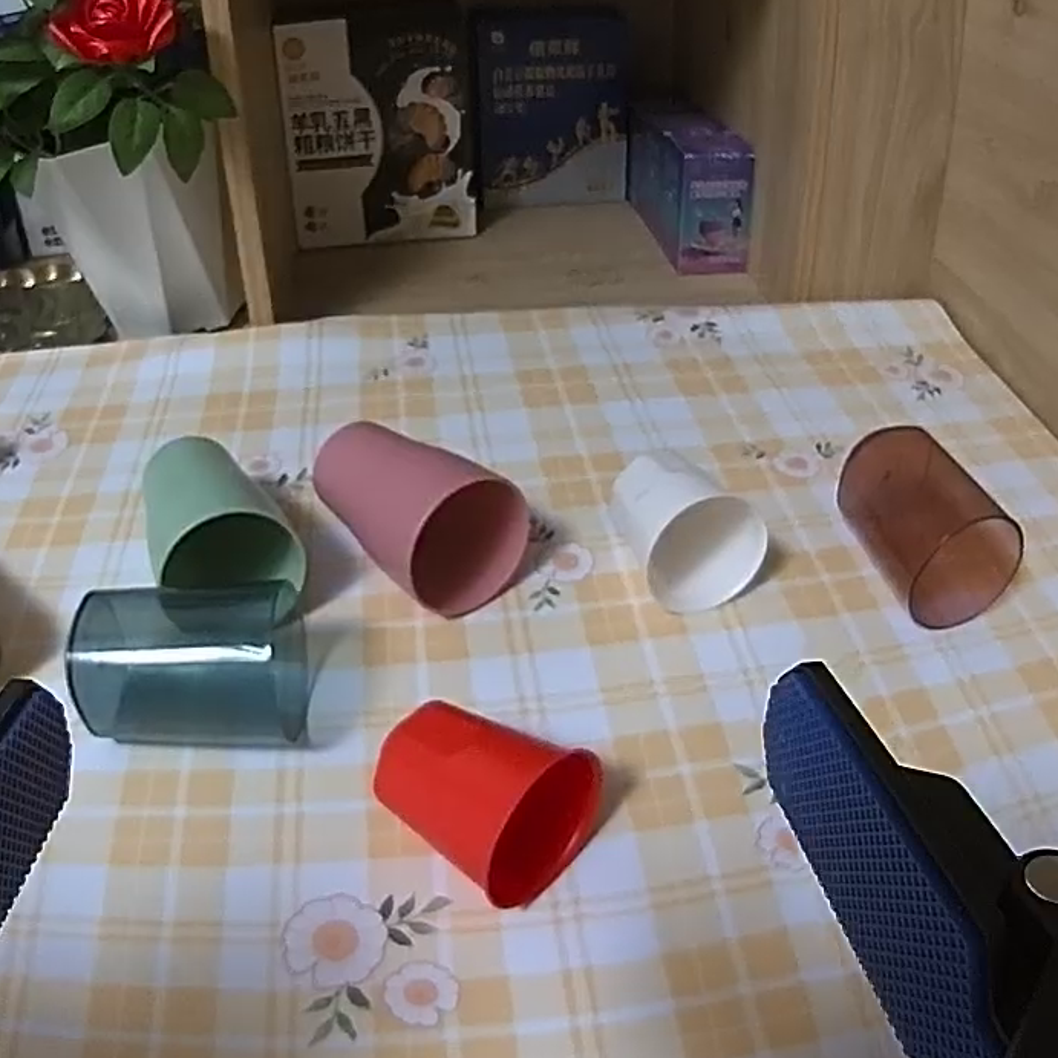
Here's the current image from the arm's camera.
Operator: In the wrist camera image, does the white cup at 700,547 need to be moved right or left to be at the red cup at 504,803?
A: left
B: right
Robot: A
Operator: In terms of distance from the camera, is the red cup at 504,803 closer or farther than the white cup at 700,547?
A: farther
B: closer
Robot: B
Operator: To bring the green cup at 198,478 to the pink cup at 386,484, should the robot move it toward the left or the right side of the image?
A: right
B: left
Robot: A
